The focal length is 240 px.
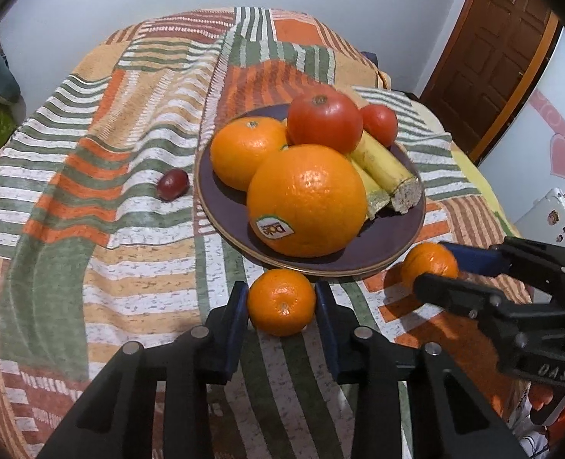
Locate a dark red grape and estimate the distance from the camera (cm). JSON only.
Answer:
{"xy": [173, 184], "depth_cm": 15.9}

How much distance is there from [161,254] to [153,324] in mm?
47

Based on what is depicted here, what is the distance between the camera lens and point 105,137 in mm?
181

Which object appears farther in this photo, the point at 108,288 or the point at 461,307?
the point at 108,288

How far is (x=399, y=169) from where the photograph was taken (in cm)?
15.8

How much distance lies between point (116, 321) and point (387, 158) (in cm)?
21.9

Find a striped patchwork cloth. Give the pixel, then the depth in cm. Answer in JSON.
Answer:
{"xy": [90, 230], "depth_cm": 13.6}

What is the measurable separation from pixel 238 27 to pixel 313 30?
21.4 cm

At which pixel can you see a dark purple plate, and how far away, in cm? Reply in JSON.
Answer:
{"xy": [393, 244], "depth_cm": 15.4}

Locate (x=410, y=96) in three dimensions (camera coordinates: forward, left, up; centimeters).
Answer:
(176.0, -123.0, 128.0)

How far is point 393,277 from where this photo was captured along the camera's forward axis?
0.156 m

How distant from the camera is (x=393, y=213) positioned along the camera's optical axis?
7.03 inches

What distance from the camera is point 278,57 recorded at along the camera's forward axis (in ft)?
0.990

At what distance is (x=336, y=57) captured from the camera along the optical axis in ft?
1.219

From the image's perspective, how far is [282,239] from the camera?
0.120 m

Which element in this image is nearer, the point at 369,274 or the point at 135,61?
the point at 369,274

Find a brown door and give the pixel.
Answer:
[490,64]

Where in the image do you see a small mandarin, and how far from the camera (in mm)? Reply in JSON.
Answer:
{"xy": [281, 302], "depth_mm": 106}

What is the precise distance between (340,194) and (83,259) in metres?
0.171

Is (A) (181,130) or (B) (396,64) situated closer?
(A) (181,130)

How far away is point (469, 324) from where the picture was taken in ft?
0.430

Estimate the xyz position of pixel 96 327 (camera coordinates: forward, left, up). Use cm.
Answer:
(10.1, 11.3, -6.0)
